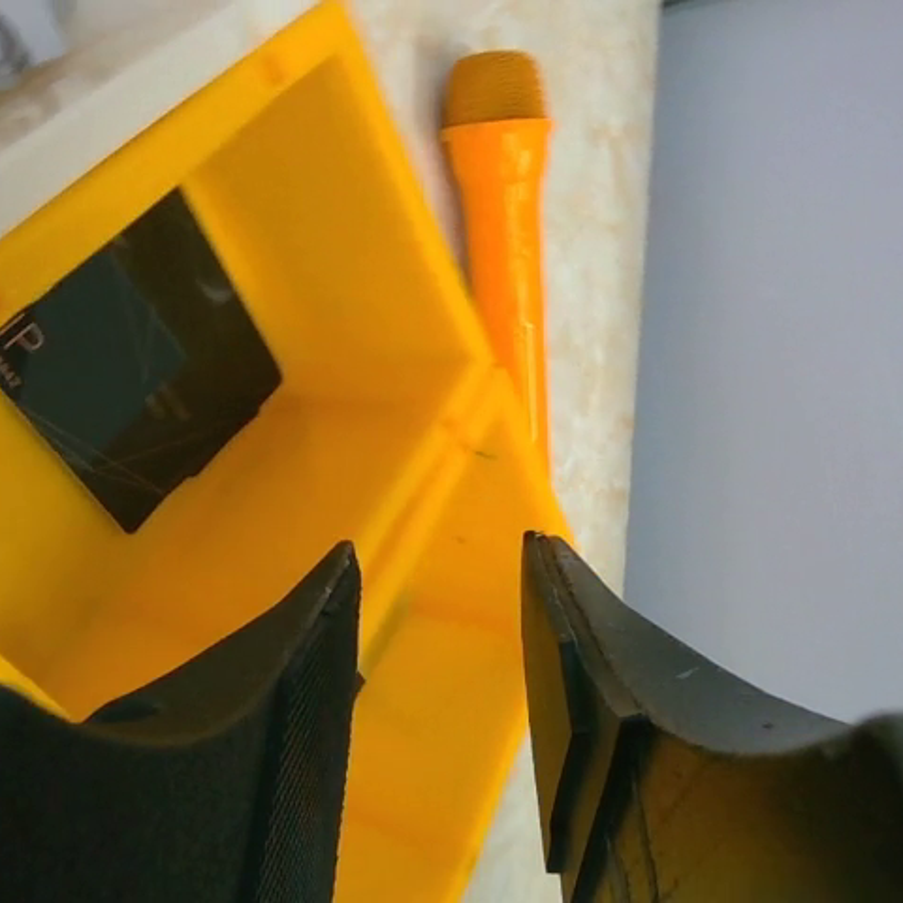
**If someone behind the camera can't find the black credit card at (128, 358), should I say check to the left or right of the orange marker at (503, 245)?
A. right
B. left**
B

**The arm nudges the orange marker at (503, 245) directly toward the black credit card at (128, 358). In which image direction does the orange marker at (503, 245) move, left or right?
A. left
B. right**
A

